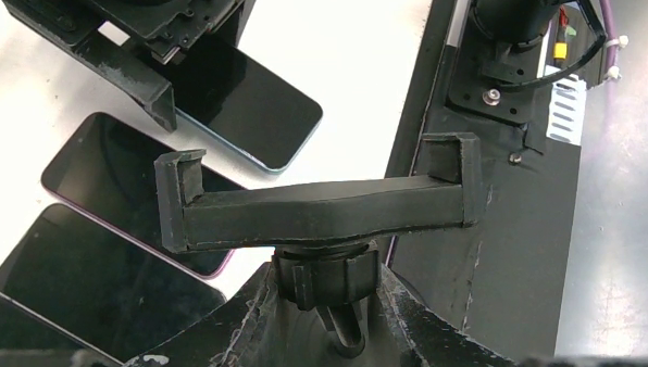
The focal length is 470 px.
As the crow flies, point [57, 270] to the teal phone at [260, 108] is 18.2 centimeters.
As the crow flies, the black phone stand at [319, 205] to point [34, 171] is 32.1 centimeters.
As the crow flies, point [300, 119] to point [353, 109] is 4.6 centimeters.
